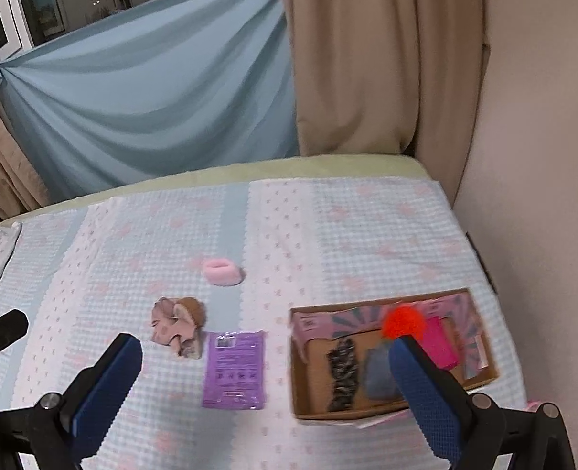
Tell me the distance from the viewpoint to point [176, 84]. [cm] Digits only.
89.1
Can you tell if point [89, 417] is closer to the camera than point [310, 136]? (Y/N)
Y
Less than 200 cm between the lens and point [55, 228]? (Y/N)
Y
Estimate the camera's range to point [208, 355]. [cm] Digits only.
50.1
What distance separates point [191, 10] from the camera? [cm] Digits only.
70.0
